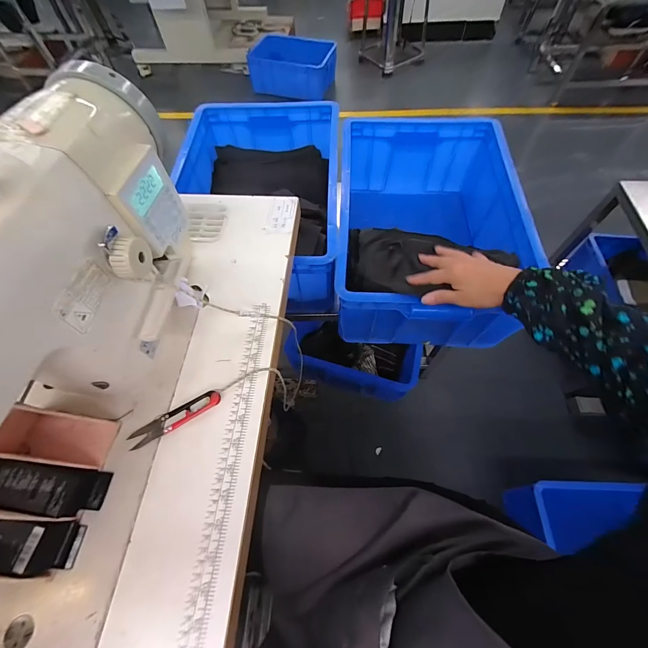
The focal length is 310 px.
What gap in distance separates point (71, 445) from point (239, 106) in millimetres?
814

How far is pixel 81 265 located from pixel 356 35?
2.605m

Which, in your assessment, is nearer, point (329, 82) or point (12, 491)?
point (12, 491)

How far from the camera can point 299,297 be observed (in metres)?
0.658

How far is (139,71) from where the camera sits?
2.032 meters

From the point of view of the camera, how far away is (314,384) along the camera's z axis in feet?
3.388

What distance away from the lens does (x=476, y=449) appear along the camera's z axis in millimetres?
1002

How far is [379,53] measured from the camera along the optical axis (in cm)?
198.5

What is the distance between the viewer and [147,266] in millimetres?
323

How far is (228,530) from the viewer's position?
0.309 m

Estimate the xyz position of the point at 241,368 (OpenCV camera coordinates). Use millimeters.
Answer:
(-102, 55, 386)

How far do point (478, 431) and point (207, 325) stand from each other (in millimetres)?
941

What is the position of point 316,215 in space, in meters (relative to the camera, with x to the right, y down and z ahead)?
(-0.018, -0.244, 0.704)

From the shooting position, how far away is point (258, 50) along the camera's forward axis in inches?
72.00

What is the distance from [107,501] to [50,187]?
0.302 meters

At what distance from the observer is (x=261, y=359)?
1.294 feet

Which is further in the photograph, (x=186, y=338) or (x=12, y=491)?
(x=186, y=338)

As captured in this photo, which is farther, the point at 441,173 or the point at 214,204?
the point at 441,173

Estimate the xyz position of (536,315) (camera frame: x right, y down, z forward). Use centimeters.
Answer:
(24.2, -1.0, 35.5)

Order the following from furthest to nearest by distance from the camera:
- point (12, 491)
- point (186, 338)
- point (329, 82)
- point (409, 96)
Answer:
1. point (409, 96)
2. point (329, 82)
3. point (186, 338)
4. point (12, 491)

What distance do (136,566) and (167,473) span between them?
3.16 inches

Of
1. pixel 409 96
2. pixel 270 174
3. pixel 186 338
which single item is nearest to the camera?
pixel 186 338

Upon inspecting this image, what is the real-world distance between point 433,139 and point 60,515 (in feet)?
3.064
